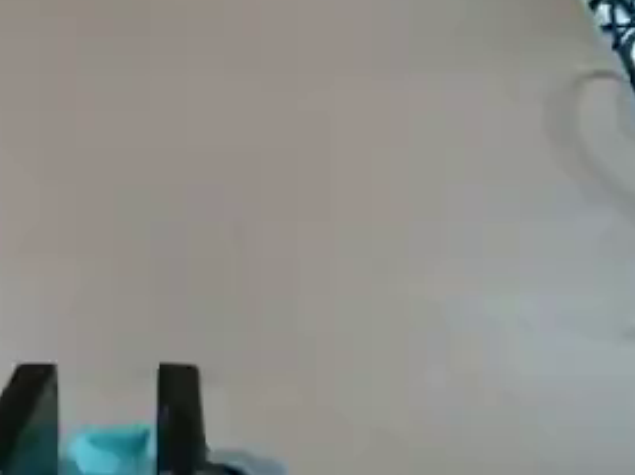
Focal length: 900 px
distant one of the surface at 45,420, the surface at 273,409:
The surface at 273,409.
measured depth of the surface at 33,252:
455 mm.
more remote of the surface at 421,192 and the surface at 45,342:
The surface at 421,192.
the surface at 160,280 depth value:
470 mm.
